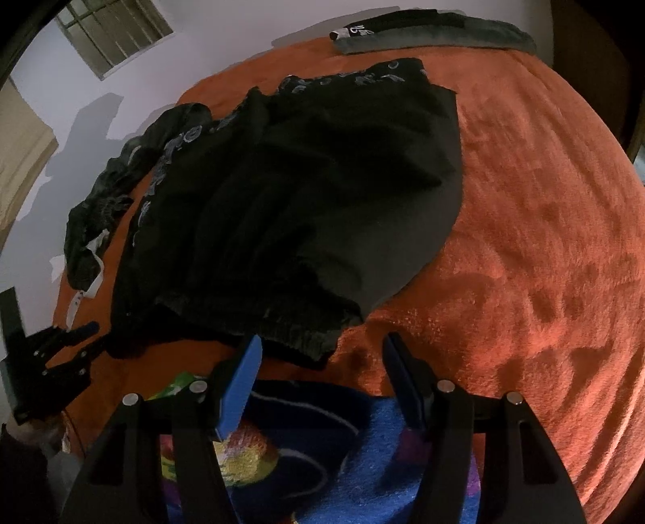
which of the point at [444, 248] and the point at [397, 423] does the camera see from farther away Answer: The point at [444, 248]
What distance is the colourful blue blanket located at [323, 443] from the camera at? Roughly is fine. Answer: 11 centimetres
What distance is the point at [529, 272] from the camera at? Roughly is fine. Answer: 14 centimetres
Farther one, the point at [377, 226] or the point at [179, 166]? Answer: The point at [179, 166]
